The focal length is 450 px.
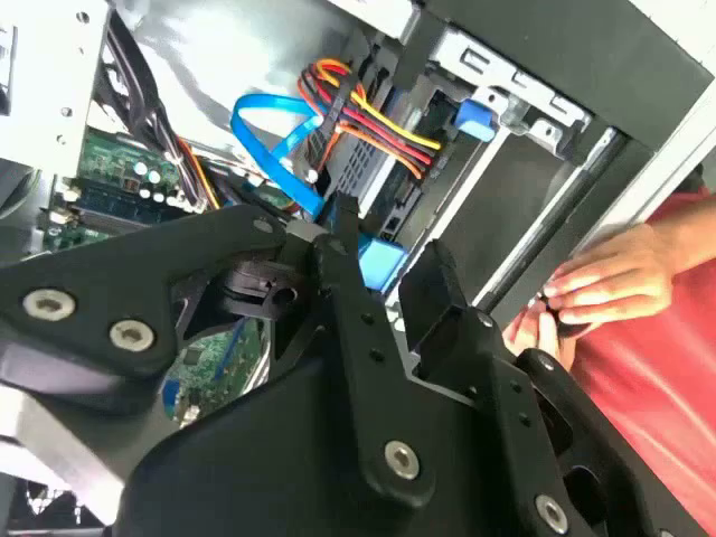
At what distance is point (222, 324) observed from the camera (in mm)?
102

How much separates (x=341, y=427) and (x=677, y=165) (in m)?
0.45

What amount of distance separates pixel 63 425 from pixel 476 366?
2.99 inches

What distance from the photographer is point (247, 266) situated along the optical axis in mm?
102

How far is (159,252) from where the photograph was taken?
3.31 inches

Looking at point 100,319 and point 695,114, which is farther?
point 695,114

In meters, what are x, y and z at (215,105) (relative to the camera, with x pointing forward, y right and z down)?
(0.312, -0.099, -0.114)

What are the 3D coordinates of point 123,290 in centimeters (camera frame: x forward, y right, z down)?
(7.2, -3.8, 0.4)

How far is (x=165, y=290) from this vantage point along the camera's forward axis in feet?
0.25

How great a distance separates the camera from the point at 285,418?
69mm

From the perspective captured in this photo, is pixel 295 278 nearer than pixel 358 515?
No

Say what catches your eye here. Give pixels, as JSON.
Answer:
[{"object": "blue cable", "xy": [266, 162]}]

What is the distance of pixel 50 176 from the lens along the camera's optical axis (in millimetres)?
308

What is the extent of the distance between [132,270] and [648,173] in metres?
0.45

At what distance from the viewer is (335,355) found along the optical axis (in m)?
0.08

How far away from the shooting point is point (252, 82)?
1.007 ft

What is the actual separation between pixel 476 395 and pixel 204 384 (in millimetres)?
400

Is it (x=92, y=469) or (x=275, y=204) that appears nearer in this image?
(x=92, y=469)
